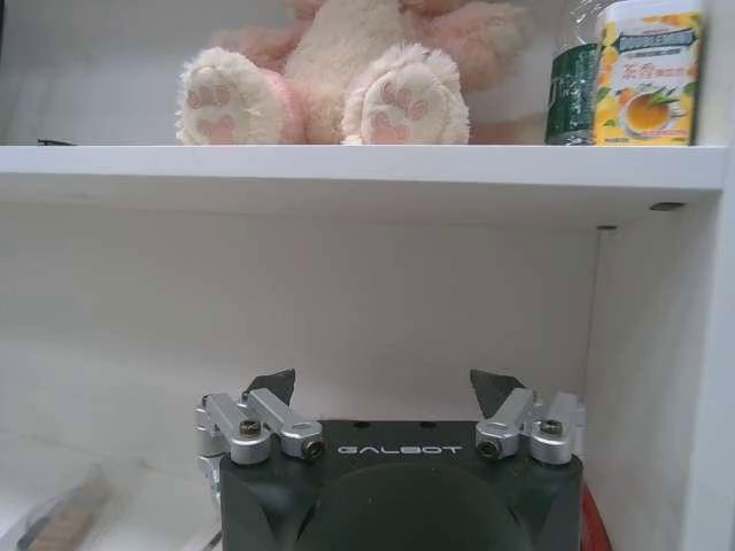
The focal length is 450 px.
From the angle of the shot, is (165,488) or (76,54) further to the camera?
(76,54)

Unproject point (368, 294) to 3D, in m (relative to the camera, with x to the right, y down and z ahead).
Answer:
(0.006, 0.017, 0.479)

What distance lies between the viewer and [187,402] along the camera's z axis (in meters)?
0.549

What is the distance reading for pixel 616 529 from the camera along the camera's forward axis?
0.930 feet

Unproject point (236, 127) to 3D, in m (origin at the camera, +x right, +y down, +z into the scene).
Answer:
(-0.077, -0.092, 0.273)

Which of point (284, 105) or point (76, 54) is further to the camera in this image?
point (76, 54)

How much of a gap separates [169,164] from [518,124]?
0.956 ft

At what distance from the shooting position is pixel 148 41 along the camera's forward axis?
550 mm

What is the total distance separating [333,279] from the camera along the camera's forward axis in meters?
0.489

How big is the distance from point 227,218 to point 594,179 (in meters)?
0.419

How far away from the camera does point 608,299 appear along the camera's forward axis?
0.361m

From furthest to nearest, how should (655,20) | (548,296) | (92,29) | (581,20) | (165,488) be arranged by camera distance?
(92,29) → (165,488) → (548,296) → (581,20) → (655,20)

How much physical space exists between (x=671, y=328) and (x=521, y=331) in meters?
0.212

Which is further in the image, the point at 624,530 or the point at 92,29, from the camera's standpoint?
the point at 92,29

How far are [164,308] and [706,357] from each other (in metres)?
0.535

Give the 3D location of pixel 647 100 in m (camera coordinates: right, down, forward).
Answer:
(0.139, -0.087, 0.218)

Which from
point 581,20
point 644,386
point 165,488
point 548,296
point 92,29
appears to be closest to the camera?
point 644,386

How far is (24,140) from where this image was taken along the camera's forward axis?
2.027 feet

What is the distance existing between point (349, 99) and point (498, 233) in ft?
0.770

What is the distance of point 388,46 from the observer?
0.333m

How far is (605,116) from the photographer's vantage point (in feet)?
0.740

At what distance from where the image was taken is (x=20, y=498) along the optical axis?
483mm

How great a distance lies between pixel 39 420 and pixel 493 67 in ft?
2.347
